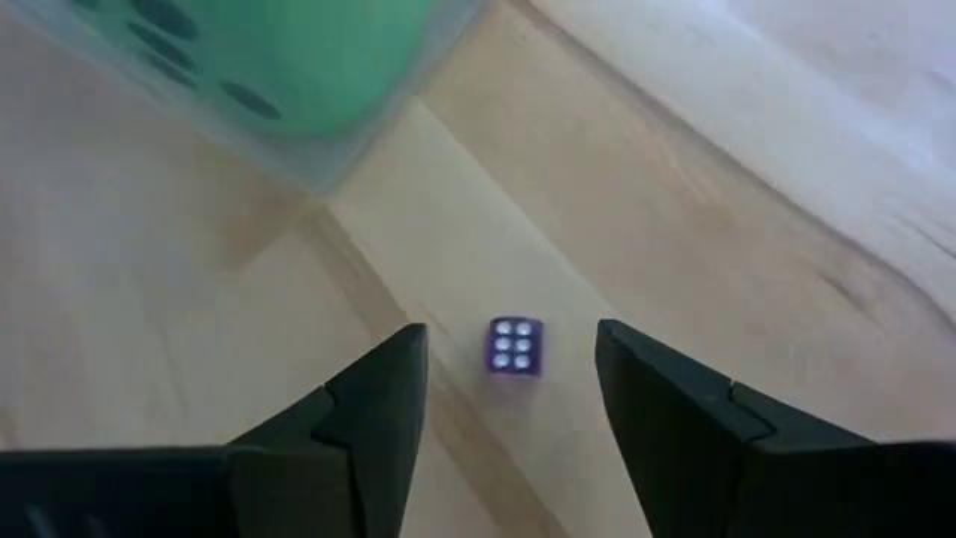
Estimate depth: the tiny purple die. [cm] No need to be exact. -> 12 cm
